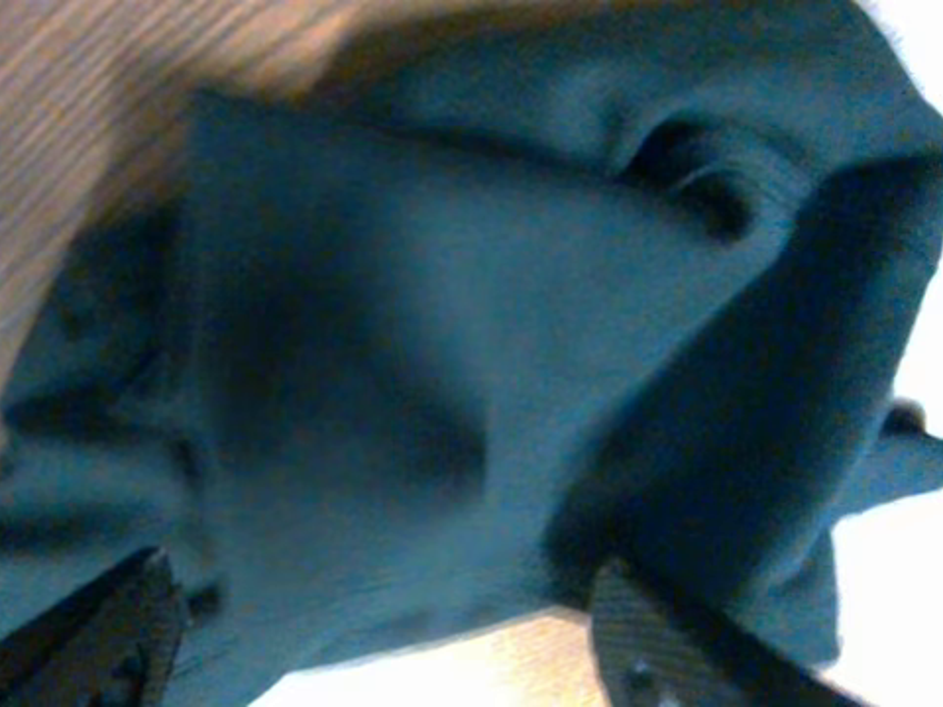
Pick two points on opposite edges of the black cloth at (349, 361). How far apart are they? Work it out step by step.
Real size ≈ 16.8 cm
Endpoints: (12, 385), (910, 323)
Size in pixels = √((910 − 12)² + (385 − 323)²) = 900 px
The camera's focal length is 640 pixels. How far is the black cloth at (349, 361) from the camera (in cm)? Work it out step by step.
Depth = focal length × real size / size in pixels = 640 × 16.8 / 900 = 11.9 cm
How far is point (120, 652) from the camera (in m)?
0.076
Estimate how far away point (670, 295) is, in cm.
10.9
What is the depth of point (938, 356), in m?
0.135
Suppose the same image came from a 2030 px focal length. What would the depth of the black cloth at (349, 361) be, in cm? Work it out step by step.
Depth = focal length × real size / size in pixels = 2030 × 16.8 / 900 = 37.9 cm
